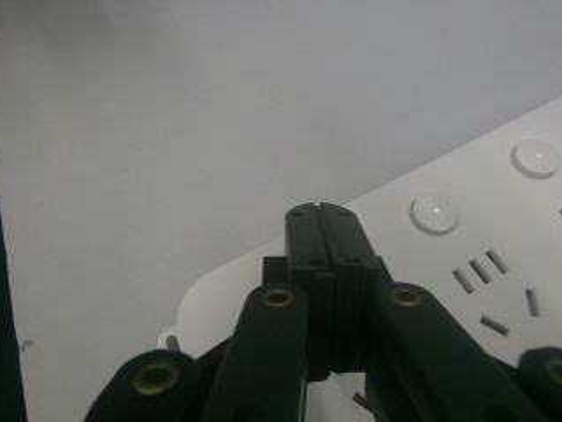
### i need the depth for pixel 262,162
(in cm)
About 17.4 cm.

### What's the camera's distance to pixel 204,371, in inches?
About 2.4 in.

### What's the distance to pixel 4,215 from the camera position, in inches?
About 6.6 in.

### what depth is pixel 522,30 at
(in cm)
About 20.6 cm.

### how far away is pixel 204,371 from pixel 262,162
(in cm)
About 12.2 cm.

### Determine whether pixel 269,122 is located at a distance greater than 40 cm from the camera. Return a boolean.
False

